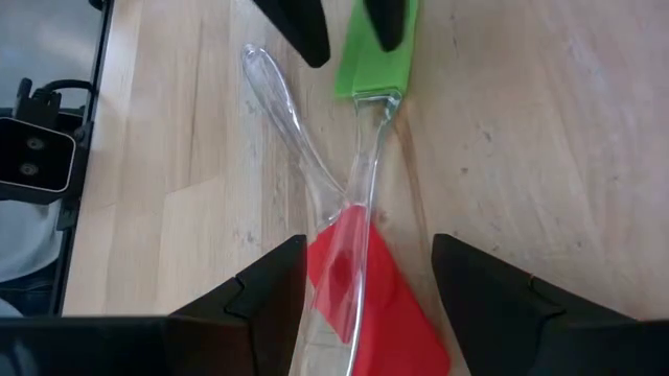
Is point x=211, y=19 farther from the camera than point x=414, y=315, or is it the other way around? Use a full sentence.
Between point x=211, y=19 and point x=414, y=315, the one lying at greater depth is point x=211, y=19.
Is point x=481, y=137 farther from the camera than point x=139, y=121, or is it the other way around? Use a full sentence.
Between point x=481, y=137 and point x=139, y=121, the one lying at greater depth is point x=139, y=121.
Is point x=135, y=180 farther from the camera than point x=332, y=101, or is it the other way around? Use a full sentence.
Between point x=135, y=180 and point x=332, y=101, the one lying at greater depth is point x=135, y=180.
